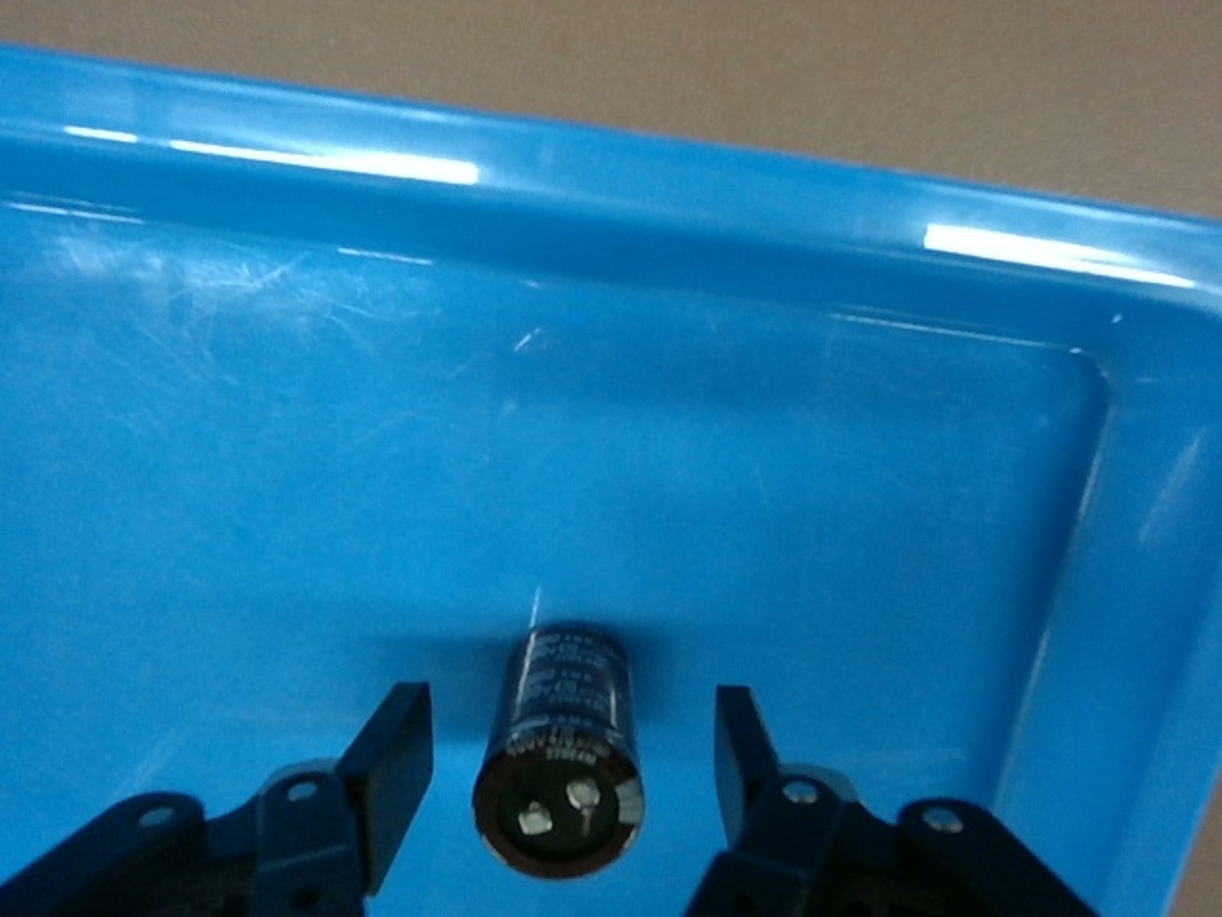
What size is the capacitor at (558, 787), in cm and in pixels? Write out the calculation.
Real size ≈ 5.2 cm
Opposite edges: (558, 623), (558, 877)
Apparent size = 877 - 623 = 254 px
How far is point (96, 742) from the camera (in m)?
0.175
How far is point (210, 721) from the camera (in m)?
0.175
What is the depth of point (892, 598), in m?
0.172
